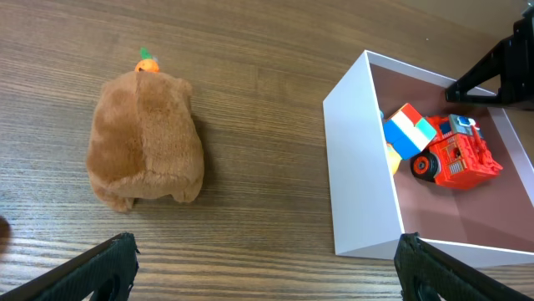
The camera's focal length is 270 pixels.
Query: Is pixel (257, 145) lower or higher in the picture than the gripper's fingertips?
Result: In the picture, pixel (257, 145) appears higher than the gripper's fingertips.
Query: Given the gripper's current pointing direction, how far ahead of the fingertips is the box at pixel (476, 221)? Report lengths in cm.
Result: 17.1 cm along the approach axis.
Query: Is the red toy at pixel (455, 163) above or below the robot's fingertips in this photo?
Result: In the photo, the red toy at pixel (455, 163) is above the robot's fingertips.
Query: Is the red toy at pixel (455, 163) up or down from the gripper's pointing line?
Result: To aim directly at the red toy at pixel (455, 163), the end effector must shift, in its own frame, down.
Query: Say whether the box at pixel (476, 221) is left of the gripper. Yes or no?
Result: no
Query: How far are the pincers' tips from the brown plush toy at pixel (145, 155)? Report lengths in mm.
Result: I estimate 113 mm.
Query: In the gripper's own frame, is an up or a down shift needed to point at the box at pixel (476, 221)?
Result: To aim directly at the box at pixel (476, 221), the end effector must shift, in its own frame, down.
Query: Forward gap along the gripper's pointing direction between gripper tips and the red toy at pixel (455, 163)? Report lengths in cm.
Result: Close to 18.7 cm.
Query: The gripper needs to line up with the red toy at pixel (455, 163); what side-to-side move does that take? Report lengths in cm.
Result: For the red toy at pixel (455, 163): 20.6 cm to the right.
